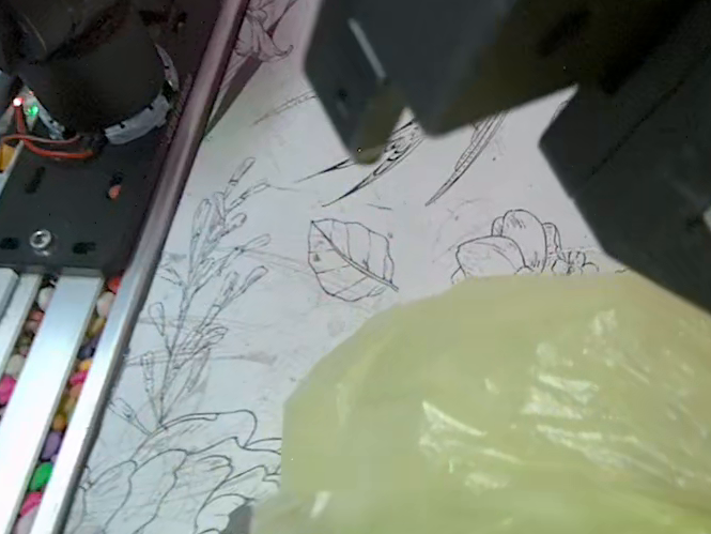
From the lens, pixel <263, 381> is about 369 mm away.
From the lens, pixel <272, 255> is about 400 mm away.
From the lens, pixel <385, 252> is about 389 mm away.
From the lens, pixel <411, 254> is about 386 mm away.
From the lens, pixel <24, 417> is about 383 mm away.
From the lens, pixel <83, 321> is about 400 mm away.
